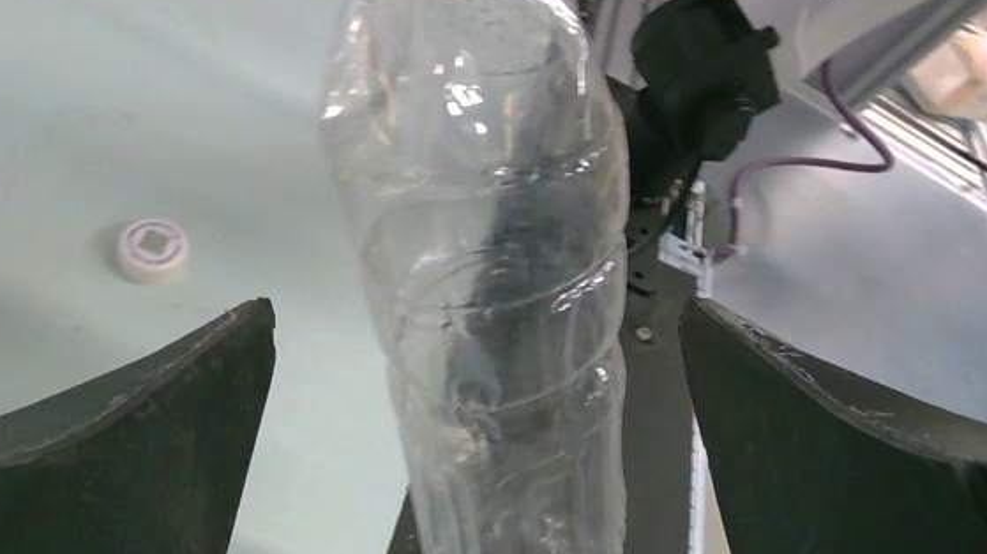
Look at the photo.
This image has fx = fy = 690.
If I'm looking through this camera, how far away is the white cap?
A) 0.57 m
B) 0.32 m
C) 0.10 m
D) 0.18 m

B

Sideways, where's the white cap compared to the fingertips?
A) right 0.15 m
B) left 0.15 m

B

